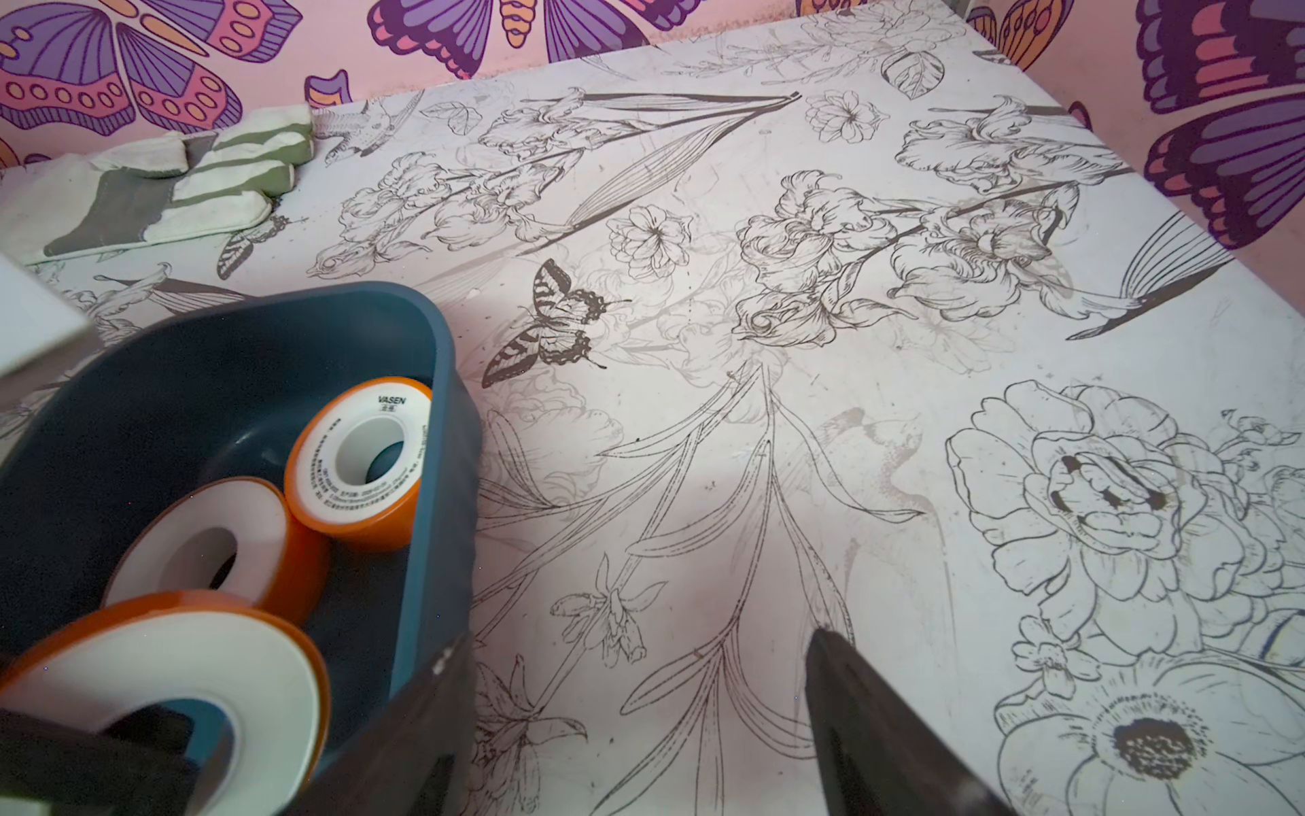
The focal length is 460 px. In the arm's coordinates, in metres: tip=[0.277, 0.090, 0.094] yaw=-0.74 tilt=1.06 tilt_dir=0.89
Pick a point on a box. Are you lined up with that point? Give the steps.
Box: at (211, 354)
Going straight down, the gripper lands at: (669, 693)
Gap right in the image ≈ -0.202 m
Gap up in the image ≈ 0.120 m
Image right, in the arm's axes = (cos(yaw), sin(yaw)) = (cos(-0.74), sin(-0.74)) = (0.738, -0.674)
Image up, in the arm's axes = (-sin(yaw), cos(yaw)) = (0.674, 0.738)
Move = gap right × image right + gap up × image up = -0.202 × (0.738, -0.674) + 0.120 × (0.674, 0.738) = (-0.068, 0.225) m
Goal = tip + move = (0.277, 0.090) + (-0.068, 0.225) = (0.209, 0.315) m
Length of the move = √((-0.068)² + 0.225²) = 0.235 m
Lined up (within 0.02 m)? 0.235 ≥ 0.02, so no
